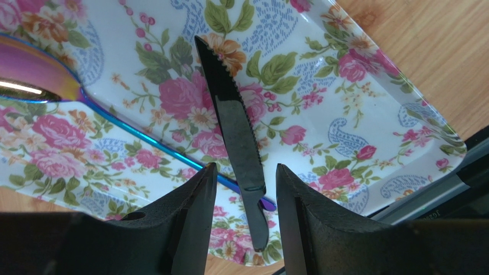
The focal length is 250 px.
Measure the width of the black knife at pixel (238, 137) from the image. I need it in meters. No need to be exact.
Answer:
0.02 meters
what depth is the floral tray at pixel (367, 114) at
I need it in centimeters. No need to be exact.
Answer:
15 centimeters
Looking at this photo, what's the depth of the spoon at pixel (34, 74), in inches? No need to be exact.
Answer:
4 inches
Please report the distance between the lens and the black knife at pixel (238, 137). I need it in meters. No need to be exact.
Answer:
0.14 meters
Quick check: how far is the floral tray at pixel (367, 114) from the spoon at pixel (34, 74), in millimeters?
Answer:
173 millimeters
